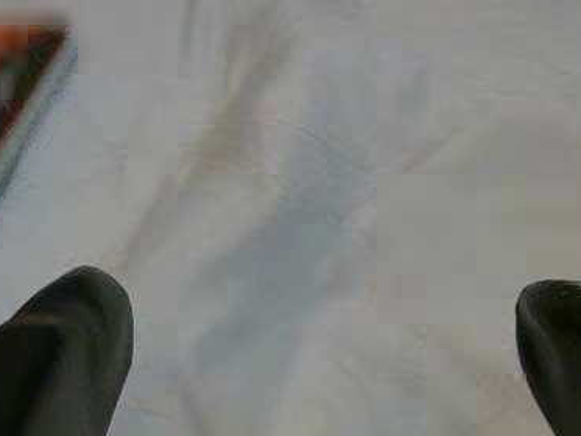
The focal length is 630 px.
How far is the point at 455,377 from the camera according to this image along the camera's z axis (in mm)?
210

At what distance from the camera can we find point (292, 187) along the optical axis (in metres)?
0.257

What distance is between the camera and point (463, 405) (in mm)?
205

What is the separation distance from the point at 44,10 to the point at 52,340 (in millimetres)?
368

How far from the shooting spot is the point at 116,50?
356mm

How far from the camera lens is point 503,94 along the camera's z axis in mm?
304

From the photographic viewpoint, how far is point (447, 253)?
0.787 ft

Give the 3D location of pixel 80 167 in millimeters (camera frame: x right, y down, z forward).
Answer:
(-95, -22, 284)

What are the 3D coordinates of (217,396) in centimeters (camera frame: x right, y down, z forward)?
(-2.4, 5.7, 20.1)

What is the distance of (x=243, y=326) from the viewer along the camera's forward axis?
216 mm

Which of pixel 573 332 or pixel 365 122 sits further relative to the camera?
pixel 365 122

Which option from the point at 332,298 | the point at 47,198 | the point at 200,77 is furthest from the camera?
the point at 200,77

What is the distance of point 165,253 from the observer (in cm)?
24.0

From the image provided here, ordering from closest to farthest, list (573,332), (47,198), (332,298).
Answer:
(573,332) < (332,298) < (47,198)

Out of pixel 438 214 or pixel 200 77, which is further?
pixel 200 77

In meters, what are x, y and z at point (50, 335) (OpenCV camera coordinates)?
(-0.028, 0.014, 0.074)

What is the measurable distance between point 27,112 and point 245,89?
0.348 feet

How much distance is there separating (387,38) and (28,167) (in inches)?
8.02

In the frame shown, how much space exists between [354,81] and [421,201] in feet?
0.265

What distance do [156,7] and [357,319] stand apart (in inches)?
10.36

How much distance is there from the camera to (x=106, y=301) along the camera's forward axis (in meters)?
0.093

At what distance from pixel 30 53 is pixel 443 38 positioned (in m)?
0.227
